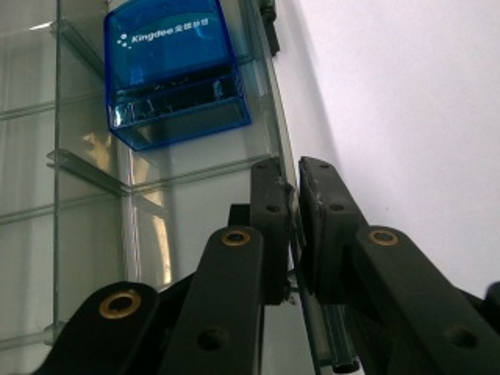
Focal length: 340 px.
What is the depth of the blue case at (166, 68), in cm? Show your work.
Physical size ~ 4.9 cm
Endpoints: (106, 82), (233, 54)
Apparent size = sqrt((233 - 106)**2 + (82 - 54)**2) = 130 px
Depth = focal length * physical size / apparent size = 340 * 4.9 / 130 = 12.8 cm
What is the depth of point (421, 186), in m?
0.121
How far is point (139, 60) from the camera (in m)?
0.127
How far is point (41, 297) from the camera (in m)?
0.130
